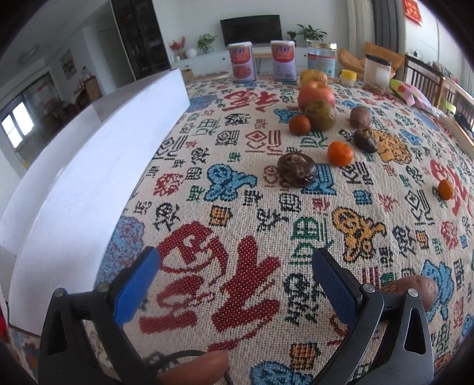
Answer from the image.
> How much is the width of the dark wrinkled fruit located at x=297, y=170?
1.7 inches
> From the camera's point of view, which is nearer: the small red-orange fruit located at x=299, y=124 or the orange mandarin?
The orange mandarin
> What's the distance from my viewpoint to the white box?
6.4 inches
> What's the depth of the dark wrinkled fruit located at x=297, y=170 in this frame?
7.0 inches
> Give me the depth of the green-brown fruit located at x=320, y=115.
8.7 inches
